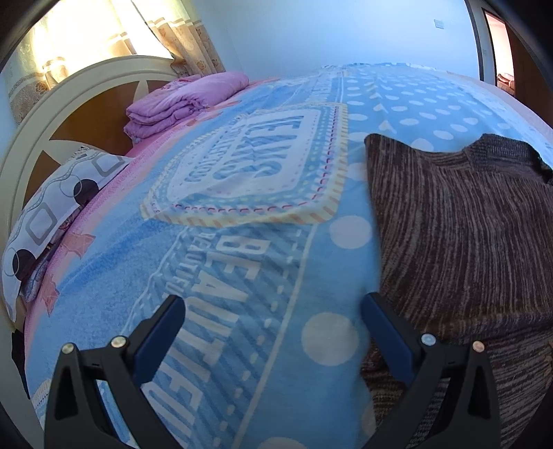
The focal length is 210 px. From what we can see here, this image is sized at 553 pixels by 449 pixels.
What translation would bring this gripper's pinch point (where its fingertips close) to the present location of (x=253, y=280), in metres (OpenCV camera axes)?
(-0.010, -0.005, 0.003)

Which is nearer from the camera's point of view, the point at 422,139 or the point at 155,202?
the point at 422,139

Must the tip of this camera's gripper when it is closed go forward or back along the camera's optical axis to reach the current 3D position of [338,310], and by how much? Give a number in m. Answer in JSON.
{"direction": "back", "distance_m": 0.027}

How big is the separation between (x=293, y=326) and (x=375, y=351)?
0.150ft

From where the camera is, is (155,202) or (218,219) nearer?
(218,219)

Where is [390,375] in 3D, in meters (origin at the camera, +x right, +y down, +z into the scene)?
(0.055, 0.065, 0.069)

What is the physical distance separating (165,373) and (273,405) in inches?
2.87

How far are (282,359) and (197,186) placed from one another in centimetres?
21.9

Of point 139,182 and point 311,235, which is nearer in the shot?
point 311,235

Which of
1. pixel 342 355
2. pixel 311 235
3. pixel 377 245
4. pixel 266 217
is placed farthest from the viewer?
pixel 266 217

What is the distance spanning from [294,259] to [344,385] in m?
0.083

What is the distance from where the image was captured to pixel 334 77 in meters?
0.535

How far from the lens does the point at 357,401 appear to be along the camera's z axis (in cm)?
6.8

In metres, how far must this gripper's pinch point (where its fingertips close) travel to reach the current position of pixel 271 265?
0.016

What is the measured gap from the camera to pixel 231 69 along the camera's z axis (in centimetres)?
148.6

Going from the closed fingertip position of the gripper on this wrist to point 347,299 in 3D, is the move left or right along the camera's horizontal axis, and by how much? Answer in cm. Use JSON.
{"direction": "right", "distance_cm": 4.2}

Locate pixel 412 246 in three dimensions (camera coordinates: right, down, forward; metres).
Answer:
(0.086, 0.007, 0.107)

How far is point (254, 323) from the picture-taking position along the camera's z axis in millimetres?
113

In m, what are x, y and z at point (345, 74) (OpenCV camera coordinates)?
(0.267, -0.566, 0.551)

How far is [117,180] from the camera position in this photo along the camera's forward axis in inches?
17.05

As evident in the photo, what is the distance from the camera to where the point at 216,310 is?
0.411 ft

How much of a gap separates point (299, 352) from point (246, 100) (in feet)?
2.176

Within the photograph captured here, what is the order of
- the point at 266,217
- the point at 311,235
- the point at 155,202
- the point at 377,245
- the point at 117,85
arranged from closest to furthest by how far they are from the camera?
1. the point at 377,245
2. the point at 311,235
3. the point at 266,217
4. the point at 155,202
5. the point at 117,85

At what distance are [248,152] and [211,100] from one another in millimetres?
605

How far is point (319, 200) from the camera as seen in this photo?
16.6 cm

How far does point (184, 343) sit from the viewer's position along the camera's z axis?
114mm

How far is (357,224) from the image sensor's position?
0.451 feet
